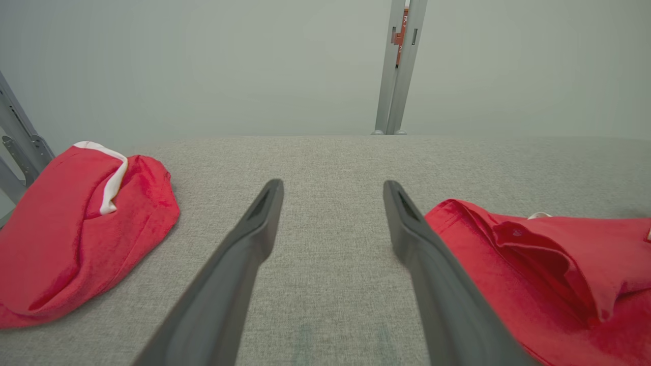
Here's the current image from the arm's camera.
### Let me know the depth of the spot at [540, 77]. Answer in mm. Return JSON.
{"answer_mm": 651}

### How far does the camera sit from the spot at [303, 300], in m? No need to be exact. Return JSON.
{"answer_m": 0.17}

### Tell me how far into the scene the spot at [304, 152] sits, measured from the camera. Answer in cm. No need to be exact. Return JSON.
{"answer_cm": 34}

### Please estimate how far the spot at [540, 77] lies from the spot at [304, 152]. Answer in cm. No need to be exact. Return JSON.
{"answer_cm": 72}

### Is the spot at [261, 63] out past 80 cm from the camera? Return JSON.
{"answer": false}

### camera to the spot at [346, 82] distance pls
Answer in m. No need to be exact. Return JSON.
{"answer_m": 0.64}

